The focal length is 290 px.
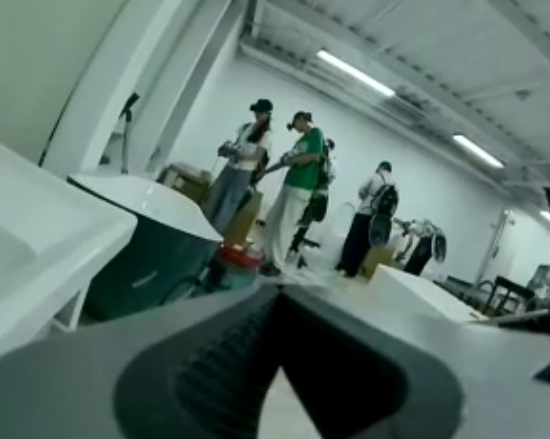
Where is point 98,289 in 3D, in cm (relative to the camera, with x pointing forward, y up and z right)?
(110.7, -31.1, -71.2)

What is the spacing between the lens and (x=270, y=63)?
364.6cm

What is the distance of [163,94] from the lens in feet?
6.821

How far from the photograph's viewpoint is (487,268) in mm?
4616

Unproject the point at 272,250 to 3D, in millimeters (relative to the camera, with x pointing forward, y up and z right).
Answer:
(2939, -317, -29)

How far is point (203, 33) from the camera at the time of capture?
2001 mm

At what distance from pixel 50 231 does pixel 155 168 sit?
2.697 meters

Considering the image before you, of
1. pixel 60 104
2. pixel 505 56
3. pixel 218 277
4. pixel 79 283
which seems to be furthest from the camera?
pixel 505 56

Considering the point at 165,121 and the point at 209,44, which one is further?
the point at 209,44

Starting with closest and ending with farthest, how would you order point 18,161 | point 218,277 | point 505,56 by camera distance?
1. point 18,161
2. point 218,277
3. point 505,56

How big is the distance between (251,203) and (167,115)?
4.331 feet

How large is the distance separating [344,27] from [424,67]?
3.644 ft

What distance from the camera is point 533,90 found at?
2.248 m

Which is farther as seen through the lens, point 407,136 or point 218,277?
point 407,136

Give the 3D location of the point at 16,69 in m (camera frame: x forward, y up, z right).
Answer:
(0.697, 0.451, -0.894)

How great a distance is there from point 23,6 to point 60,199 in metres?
0.715

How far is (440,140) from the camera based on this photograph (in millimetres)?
4102

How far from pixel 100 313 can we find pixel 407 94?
161.66 inches

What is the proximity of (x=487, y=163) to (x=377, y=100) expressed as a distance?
7.577 feet

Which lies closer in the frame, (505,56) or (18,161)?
(18,161)

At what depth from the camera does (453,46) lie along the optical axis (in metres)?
2.285

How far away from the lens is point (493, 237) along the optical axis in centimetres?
454.7

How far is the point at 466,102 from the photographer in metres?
3.209
